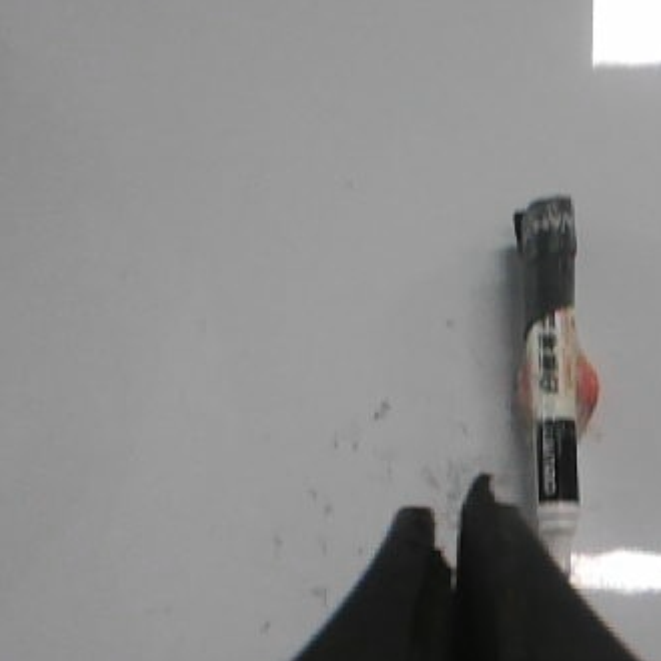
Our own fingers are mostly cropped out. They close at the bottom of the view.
Prompt: How far ahead along the tool axis is the marker from the TCP?
Response: 24.5cm

Prompt: Which way should the end effector shift to line up with the marker, left or right?
Response: Right

